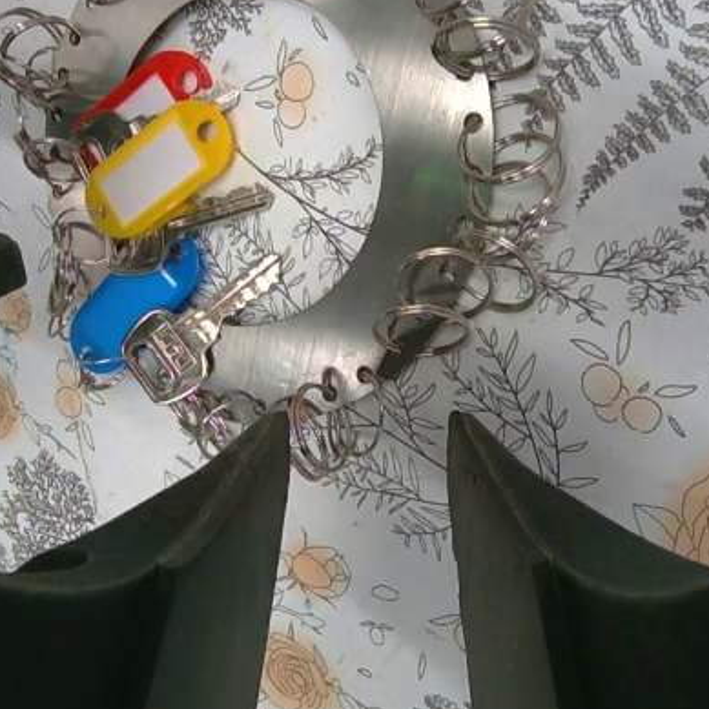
Operator: The silver key at <166, 347> won't move. To reach it, does the yellow tag at <183, 150> go up or down in the image?
Robot: down
Operator: For reaching the blue key at <123, 299>, does the yellow tag at <183, 150> go up or down in the picture?
Robot: down
Operator: Imagine sliding the red tag at <155, 86> to where the blue key at <123, 299> is: how far left/right, up/down and forward/back does it go, by the camera's axes? [inches]
Robot: 0.4 in left / 2.3 in down / 0.3 in forward
Operator: Is the 2 in finger gap too small to fit the yellow tag at <183, 150>?
Robot: no
Operator: For the yellow tag at <183, 150> to end up horizontally centred in the image, which way sideways does it need to move?
Robot: right
